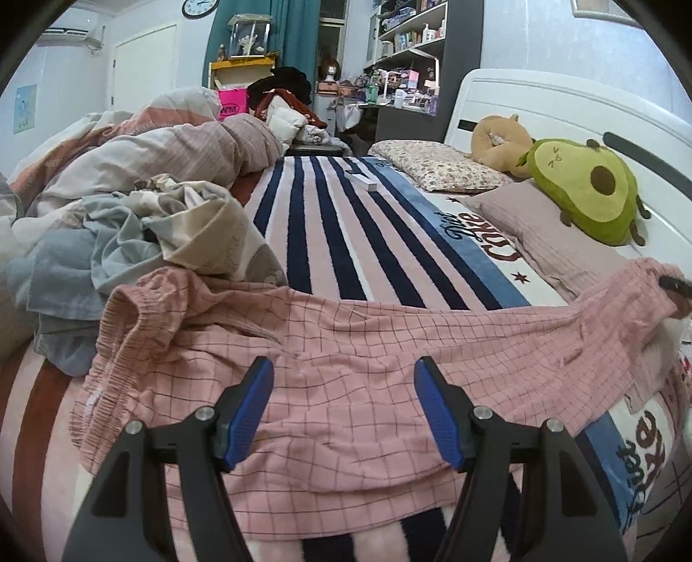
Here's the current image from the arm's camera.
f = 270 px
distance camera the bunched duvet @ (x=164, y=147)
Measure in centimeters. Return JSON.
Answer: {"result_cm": 39.1}
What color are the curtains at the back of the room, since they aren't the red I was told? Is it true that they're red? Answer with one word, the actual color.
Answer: Teal
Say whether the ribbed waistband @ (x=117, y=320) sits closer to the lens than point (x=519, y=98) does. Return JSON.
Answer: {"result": true}
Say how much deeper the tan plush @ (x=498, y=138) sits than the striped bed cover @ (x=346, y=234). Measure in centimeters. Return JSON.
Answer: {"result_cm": 30.9}
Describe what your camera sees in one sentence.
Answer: My two gripper jaws face a bed with striped bedding, where pink checked pants are spread out beside a heap of bunched covers, with pillows and plush toys by the white headboard and a cluttered desk and shelves in the background.
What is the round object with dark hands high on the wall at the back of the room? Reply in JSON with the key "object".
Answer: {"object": "wall clock"}
